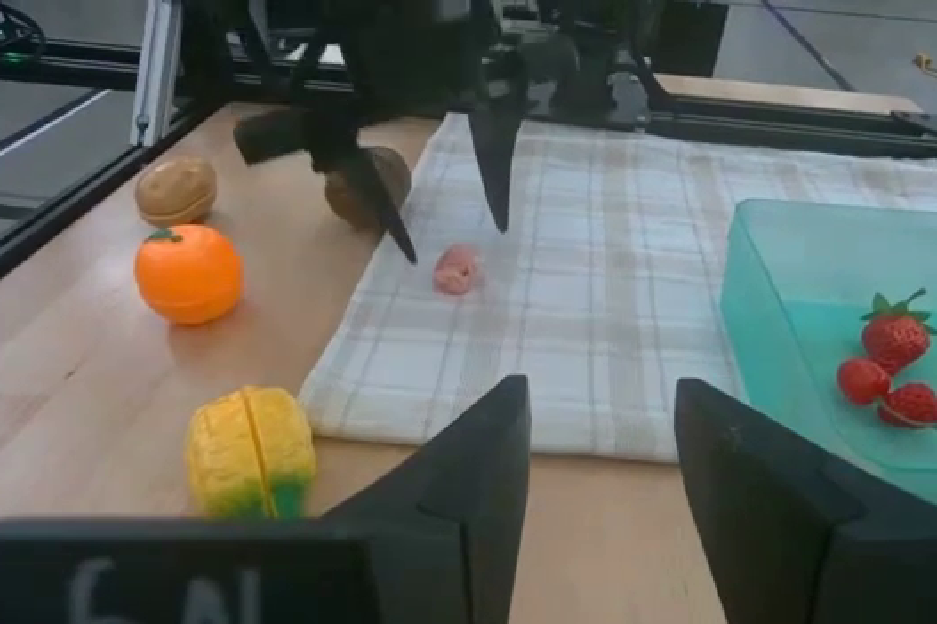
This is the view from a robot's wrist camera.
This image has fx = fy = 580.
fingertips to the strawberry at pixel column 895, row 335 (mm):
277
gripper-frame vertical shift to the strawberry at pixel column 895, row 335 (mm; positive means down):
65
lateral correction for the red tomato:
right
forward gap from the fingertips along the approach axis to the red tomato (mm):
175
